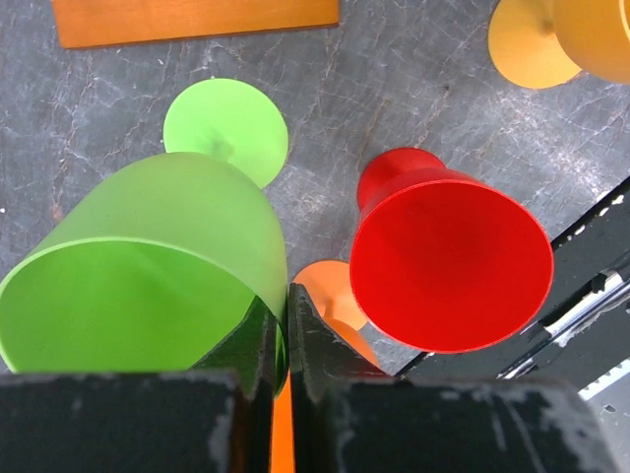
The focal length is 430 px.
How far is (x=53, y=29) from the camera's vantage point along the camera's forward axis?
1.075 ft

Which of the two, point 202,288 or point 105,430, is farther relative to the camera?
point 202,288

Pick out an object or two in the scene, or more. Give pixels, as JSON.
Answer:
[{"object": "green wine glass", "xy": [155, 256]}]

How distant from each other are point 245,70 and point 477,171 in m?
0.195

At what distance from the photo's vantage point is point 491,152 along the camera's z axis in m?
0.328

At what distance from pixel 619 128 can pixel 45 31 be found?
1.459 feet

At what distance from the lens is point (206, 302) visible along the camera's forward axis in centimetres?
16.9

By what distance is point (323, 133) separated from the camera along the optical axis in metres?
0.334

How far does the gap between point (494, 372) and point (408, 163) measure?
20.5 cm

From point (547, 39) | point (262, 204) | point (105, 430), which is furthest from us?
point (547, 39)

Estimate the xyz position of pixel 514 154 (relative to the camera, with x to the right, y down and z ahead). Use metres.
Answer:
(0.149, -0.062, 0.327)

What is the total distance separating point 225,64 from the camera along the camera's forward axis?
32.5 centimetres

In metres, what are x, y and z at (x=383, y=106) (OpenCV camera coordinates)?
(0.051, -0.098, 0.325)

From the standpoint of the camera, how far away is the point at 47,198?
14.68 inches

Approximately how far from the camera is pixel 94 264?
0.483ft

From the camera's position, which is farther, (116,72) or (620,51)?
(116,72)

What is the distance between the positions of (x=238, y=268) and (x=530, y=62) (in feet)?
0.959

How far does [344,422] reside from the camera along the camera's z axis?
0.105 ft
